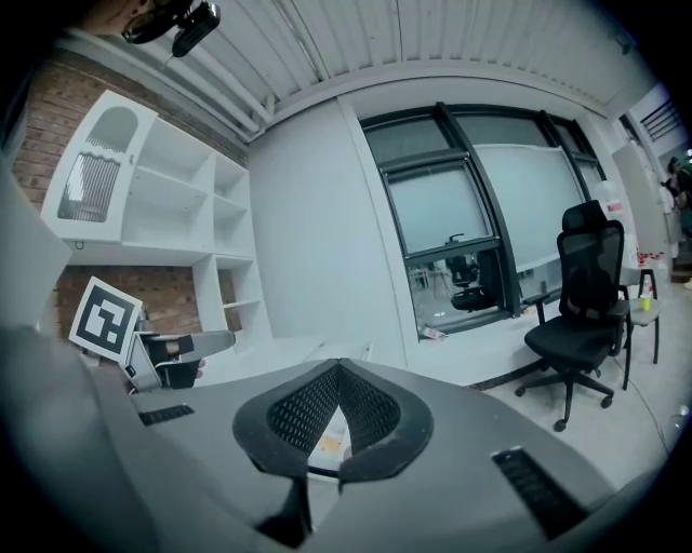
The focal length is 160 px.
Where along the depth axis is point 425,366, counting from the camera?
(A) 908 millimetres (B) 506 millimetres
(A)
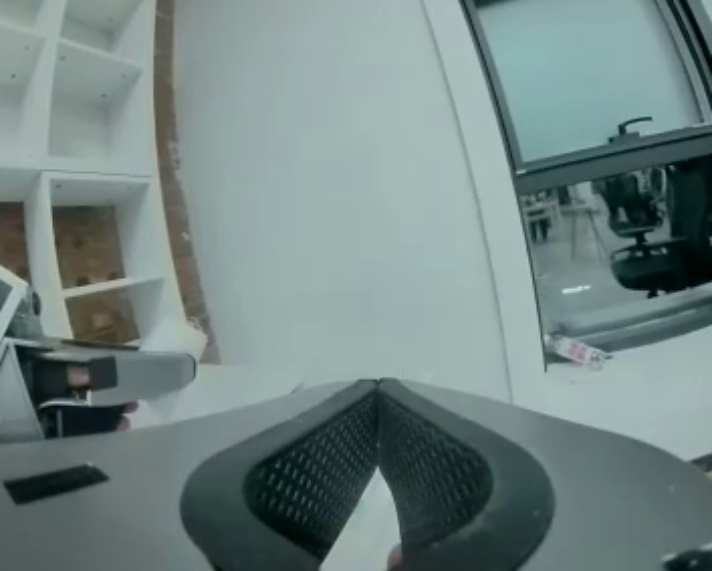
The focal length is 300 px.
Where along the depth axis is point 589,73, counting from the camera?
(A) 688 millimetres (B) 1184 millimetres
(A)
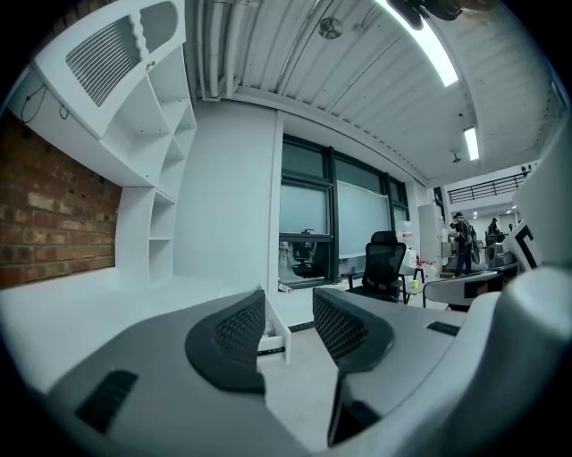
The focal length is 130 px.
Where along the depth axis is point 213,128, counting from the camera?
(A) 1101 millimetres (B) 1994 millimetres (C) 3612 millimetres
(A)
